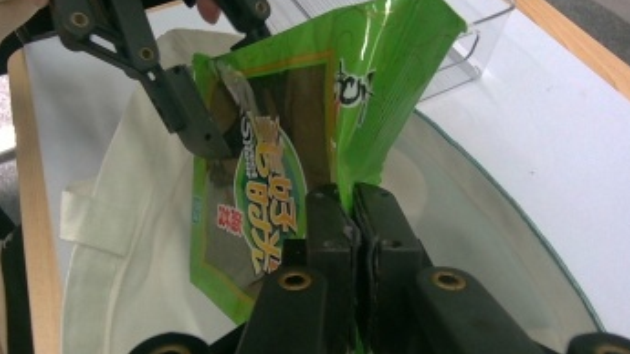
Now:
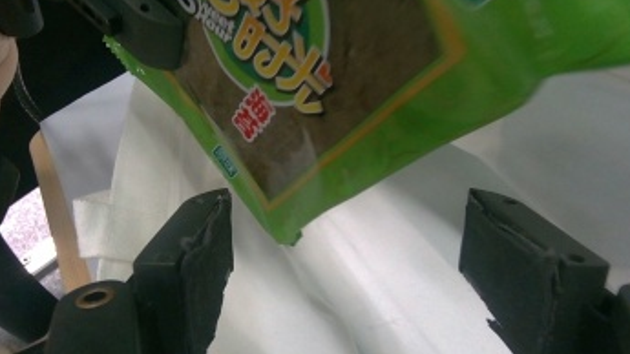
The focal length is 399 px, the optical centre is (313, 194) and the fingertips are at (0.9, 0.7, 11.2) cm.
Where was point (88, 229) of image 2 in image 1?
[70, 218]
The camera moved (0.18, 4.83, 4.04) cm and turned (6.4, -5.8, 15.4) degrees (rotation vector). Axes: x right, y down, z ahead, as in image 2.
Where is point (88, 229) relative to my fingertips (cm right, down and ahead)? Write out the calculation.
Same point in image 1: (70, 218)
Lens distortion: small
Without the rotation = (70, 218) rotated by (-6.4, 5.8, -15.4) degrees = (138, 317)
Shift in y = 317 - 229 = 88 px
Pixels from centre = 317 - 194 = 123 px
Depth = (focal length * move down - pixels from centre * move ahead) / shift = (399 * 4.83 - 123 * 4.04) / 88 = (1927.17 - 496.92) / 88 = 1430.25 / 88 = 16.3 cm
Right of the camera = (x - centre x) * depth / focal length = (88 - 313) * 16.3 / 399 = -9.2 cm
Down from the camera = (y - centre y) * depth / focal length = (229 - 194) * 16.3 / 399 = 1.4 cm
Offset = (right, down, depth) - fingertips = (-9.2, 1.4, 16.3) - (0.9, 0.7, 11.2) = (-10.1, 0.7, 5.1) cm
Would the fingertips close on that exact spot? no
